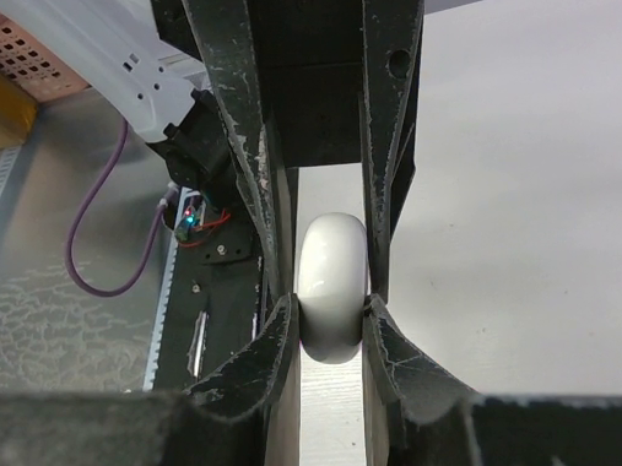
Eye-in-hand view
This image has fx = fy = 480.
Q1. What's the camera's distance to the spot at (x=76, y=125)? Roughly is fine. Tell me briefly.
A1. Around 81 cm.

Q2. From the camera, how far is the spot at (x=223, y=225)? Roughly is fine. Tell me briefly.
A2. Its depth is about 58 cm.

Q3. Could you estimate how far the spot at (x=567, y=63) is from the camera? Roughly is fine. Tell me briefly.
A3. 55 cm or so.

Q4. Find the distance between the spot at (x=243, y=81) and the camera. Roughly is fine. Tell me briefly.
A4. Its depth is about 16 cm.

Q5. depth from camera for the spot at (x=138, y=86)
Roughly is fine. Tell me briefly.
A5. 45 cm or so.

Q6. Of the spot at (x=465, y=313) and the spot at (x=367, y=274), which lies nearer to the camera? Tell me briefly.
A6. The spot at (x=367, y=274) is closer.

Q7. What distance is there between the spot at (x=223, y=225) and the spot at (x=367, y=274)? Roughly is fine. Tell me briefly.
A7. Around 46 cm, point to point.

